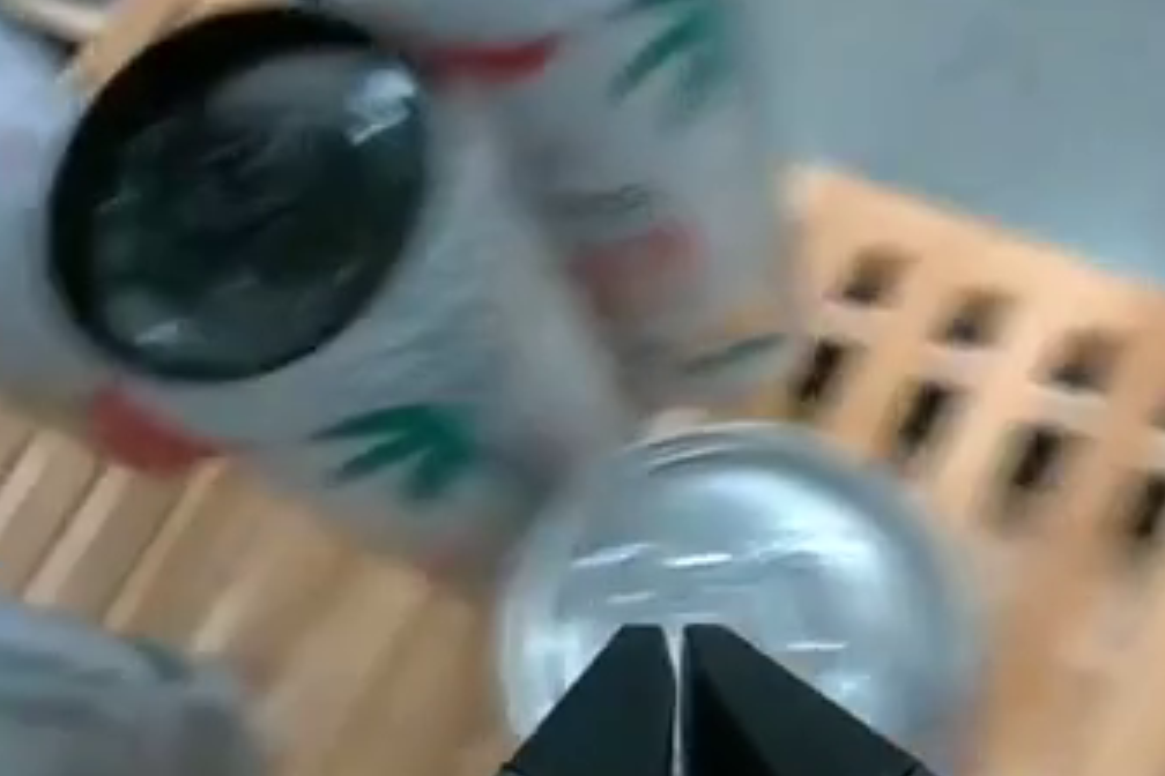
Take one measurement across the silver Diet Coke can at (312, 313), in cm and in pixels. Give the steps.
True size ≈ 5.3 cm
Edge pixels: (180, 443), (488, 143)
Size in pixels = √((488 - 180)² + (443 - 143)²) = 430 px
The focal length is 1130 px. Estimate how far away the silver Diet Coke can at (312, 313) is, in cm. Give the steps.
Depth = focal length · true size / size in pixels = 1130 · 5.3 / 430 = 13.9 cm
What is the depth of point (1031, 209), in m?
1.340
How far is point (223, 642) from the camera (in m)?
0.288
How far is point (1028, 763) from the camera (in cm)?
23.7
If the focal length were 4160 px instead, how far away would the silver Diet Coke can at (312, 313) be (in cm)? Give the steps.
Depth = focal length · true size / size in pixels = 4160 · 5.3 / 430 = 51.3 cm
